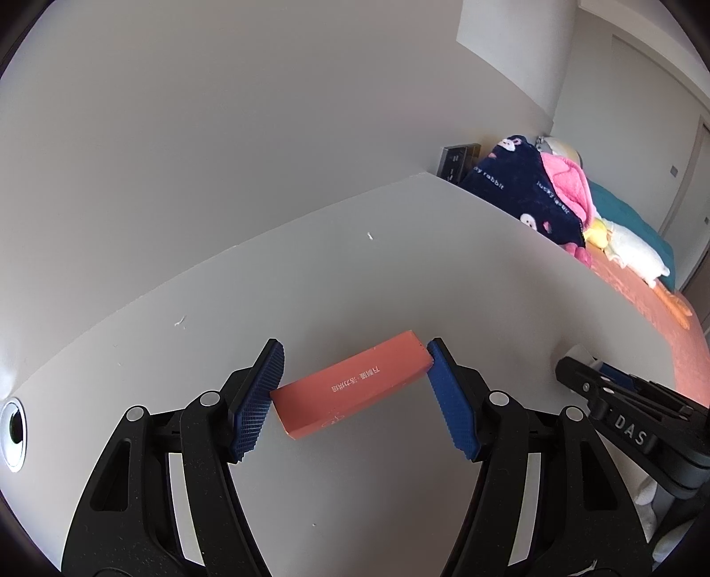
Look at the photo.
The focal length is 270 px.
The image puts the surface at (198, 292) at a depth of 17.2 cm.
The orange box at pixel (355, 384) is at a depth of 9.8 cm.
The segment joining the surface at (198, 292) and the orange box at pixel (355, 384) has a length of 13.8 cm.
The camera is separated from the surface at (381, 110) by 24.3 cm.
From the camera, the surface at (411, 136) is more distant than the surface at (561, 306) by 9.7 cm.
